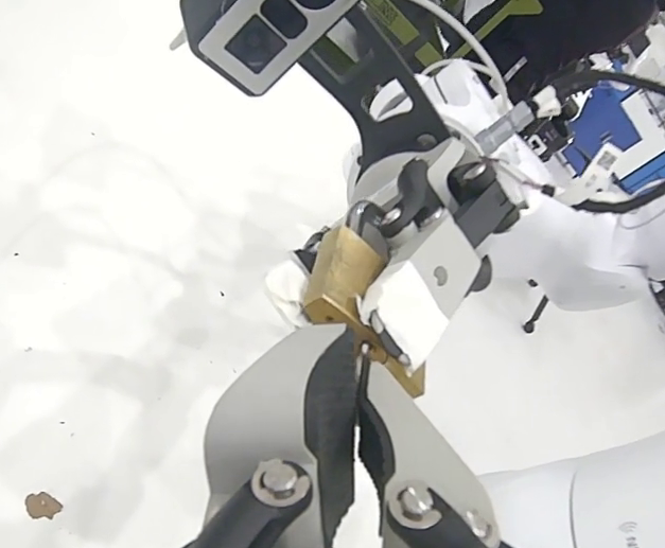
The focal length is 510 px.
What's the z-distance of point (614, 363) from the camera in millimeters?
About 3490 mm

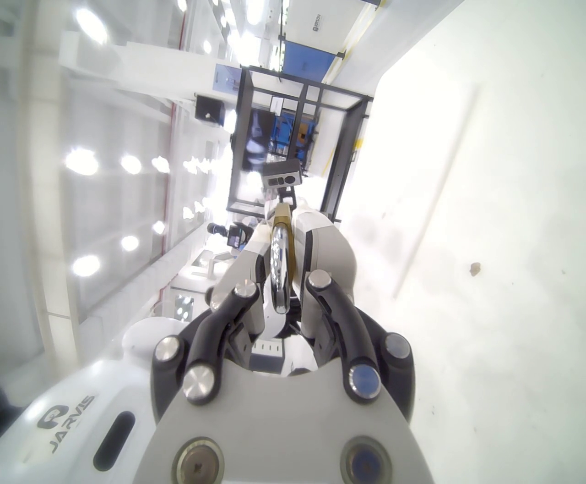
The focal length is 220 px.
What's the z-distance of point (403, 305) from the camera in millimeters?
About 309 mm

